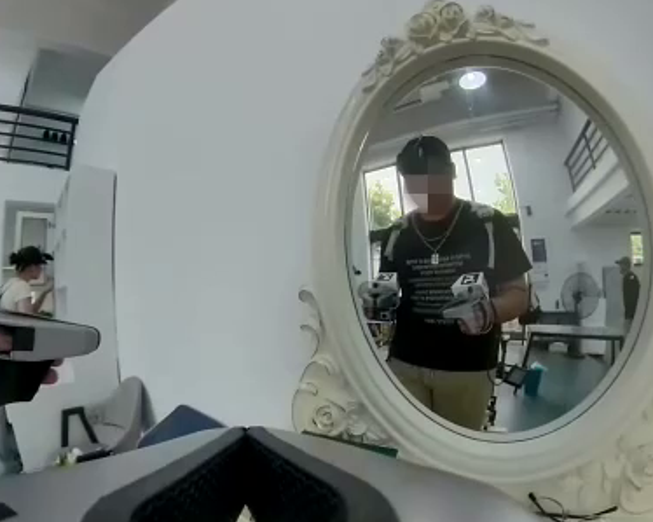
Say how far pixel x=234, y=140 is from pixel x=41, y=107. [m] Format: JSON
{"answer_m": 4.49}
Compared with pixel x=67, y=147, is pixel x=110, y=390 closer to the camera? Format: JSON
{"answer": true}
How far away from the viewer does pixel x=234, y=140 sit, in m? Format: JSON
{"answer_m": 0.62}
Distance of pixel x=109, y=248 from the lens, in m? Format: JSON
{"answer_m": 1.06}
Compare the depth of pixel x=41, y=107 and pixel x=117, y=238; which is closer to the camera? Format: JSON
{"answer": "pixel x=117, y=238"}
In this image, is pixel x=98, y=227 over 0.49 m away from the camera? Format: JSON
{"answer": true}
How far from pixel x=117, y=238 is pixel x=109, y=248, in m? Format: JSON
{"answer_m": 0.11}
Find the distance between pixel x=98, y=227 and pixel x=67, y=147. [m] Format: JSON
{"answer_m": 2.82}
